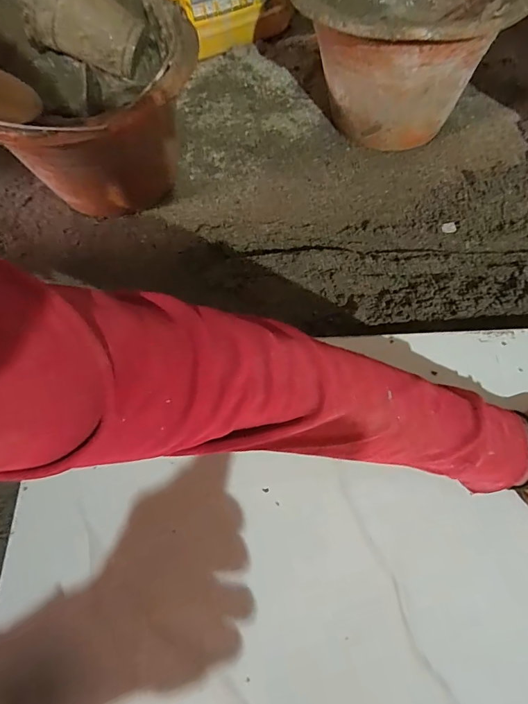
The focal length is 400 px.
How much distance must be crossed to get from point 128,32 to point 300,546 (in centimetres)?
52.6

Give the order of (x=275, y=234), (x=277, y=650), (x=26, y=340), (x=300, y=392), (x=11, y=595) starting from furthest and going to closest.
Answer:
(x=275, y=234) > (x=11, y=595) > (x=277, y=650) > (x=300, y=392) > (x=26, y=340)

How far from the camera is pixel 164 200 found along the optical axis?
527mm

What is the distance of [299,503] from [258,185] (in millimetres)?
395

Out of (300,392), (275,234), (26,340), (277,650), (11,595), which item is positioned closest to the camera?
(26,340)

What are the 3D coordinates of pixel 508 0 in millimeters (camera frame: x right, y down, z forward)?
(232, -333, 348)

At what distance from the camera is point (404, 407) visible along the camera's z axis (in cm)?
23.9

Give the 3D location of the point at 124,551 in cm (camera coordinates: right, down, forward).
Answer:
(-11.3, 16.4, 34.9)

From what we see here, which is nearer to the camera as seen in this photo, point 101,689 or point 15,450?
point 15,450

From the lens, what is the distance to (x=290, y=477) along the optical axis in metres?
0.354

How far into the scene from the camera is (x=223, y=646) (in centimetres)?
31.5

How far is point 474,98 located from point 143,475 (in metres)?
0.651

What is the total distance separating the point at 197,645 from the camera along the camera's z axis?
318 millimetres

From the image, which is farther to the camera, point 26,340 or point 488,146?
point 488,146

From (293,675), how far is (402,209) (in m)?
0.480

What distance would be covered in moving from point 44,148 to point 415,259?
397 millimetres

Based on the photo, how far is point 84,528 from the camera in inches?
14.17

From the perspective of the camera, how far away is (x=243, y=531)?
344 millimetres

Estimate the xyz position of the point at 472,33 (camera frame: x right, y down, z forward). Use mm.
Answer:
(199, -304, 355)

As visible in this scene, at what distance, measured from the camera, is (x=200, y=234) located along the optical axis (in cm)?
48.7

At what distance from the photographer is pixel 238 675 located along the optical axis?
0.309 meters

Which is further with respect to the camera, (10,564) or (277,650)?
(10,564)
